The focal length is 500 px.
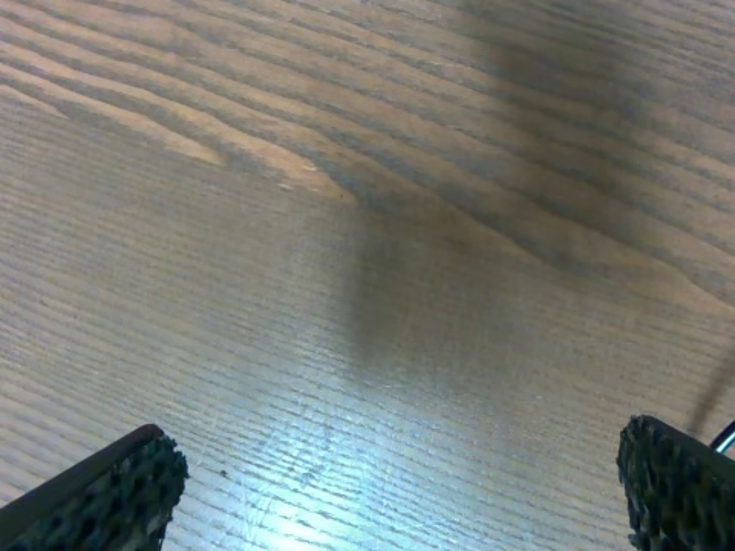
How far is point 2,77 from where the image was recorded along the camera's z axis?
8.99 inches

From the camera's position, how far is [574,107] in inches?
7.82

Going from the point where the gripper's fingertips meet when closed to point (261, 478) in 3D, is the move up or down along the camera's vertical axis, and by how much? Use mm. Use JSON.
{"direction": "down", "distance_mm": 46}

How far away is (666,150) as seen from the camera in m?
0.19

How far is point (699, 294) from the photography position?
0.609ft

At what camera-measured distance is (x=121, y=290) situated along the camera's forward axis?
21.2 centimetres

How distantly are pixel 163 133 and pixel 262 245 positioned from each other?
0.07 meters

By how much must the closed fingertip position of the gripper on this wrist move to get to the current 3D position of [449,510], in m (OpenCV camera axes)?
(0.027, 0.056, 0.093)

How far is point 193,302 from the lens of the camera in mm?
208

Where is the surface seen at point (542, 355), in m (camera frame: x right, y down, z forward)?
(0.068, 0.031, 0.190)

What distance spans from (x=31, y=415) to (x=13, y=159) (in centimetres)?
11.0

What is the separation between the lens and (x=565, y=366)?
0.619 feet

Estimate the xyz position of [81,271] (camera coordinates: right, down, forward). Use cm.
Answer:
(-12.0, -0.2, 21.5)

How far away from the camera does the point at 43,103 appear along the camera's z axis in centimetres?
22.5

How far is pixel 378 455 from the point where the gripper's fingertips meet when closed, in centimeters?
10.5

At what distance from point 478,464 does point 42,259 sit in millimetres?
199

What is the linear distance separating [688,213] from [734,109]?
0.05m

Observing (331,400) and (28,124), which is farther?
(28,124)

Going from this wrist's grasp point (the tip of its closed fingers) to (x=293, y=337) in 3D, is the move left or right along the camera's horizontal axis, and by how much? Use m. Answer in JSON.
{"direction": "left", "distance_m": 0.034}

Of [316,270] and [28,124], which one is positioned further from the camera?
[28,124]

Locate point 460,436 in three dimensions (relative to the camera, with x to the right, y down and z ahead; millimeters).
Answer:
(36, 63, 190)

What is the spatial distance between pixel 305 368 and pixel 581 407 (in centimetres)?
10.9

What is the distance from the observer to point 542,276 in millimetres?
193

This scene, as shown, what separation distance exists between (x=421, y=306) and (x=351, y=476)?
2.82 inches

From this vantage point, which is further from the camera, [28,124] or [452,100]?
[28,124]
